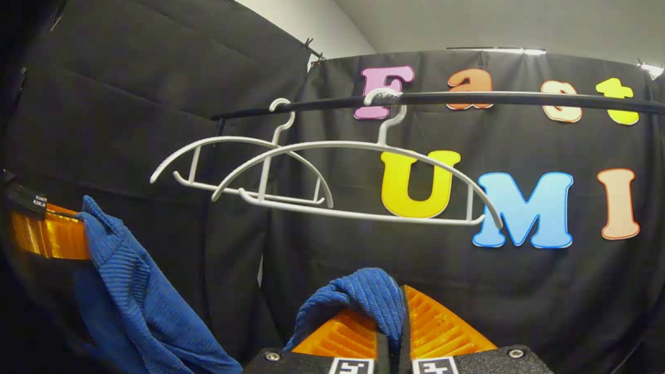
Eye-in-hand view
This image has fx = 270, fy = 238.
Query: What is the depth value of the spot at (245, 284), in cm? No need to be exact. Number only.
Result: 106
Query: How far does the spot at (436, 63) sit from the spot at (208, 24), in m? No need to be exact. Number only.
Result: 1.09
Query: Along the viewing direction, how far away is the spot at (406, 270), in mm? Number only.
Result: 839
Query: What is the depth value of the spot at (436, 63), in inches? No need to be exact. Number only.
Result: 40
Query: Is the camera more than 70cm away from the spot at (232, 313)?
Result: yes
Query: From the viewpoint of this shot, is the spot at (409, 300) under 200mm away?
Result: yes
